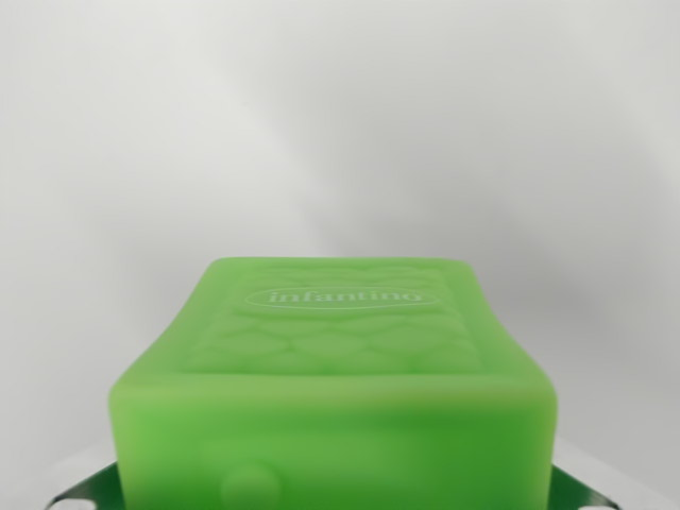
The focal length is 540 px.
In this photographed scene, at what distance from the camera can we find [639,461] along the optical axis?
0.229m

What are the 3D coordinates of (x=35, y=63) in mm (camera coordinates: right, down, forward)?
(-107, -66, 184)

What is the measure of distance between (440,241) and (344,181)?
4.2 centimetres

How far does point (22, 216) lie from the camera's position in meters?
0.199

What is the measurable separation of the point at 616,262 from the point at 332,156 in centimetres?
11.4

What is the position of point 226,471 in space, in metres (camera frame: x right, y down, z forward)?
(-0.015, 0.027, 0.069)

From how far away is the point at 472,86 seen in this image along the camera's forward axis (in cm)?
18.7

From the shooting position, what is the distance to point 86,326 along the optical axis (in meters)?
0.210

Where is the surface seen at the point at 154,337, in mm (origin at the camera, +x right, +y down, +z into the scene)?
(-76, 32, 212)

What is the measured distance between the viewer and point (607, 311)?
0.688 ft

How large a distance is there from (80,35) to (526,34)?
15.0cm

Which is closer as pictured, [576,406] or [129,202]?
[129,202]

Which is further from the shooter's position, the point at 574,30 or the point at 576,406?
the point at 576,406

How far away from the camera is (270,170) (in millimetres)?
194

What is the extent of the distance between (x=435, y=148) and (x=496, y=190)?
0.091 feet

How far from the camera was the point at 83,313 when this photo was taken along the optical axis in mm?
209

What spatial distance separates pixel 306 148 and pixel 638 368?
0.157m

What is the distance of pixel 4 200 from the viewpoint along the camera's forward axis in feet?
0.646

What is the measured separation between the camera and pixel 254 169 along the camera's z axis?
194 mm

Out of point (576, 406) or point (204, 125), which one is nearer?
point (204, 125)

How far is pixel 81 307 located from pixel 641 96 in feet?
0.717
